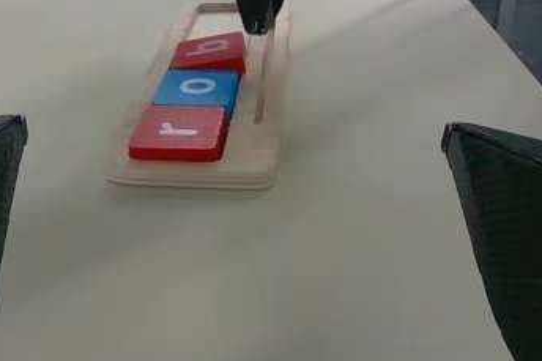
> How far into the scene is the pale wooden tray, counting from the camera? A rough figure will do. Answer in a sentence.
Looking through the camera, the pale wooden tray is about 196 millimetres away.
> What does the red block seen at (180, 134) measure across? A rough figure will do. Answer in a sentence.
The real width of the red block seen at (180, 134) is roughly 31 millimetres.
> Depth to the red block seen at (180, 134), please. A rough figure will do. Answer in a sentence.
The distance between the camera and the red block seen at (180, 134) comes out to 202 millimetres.
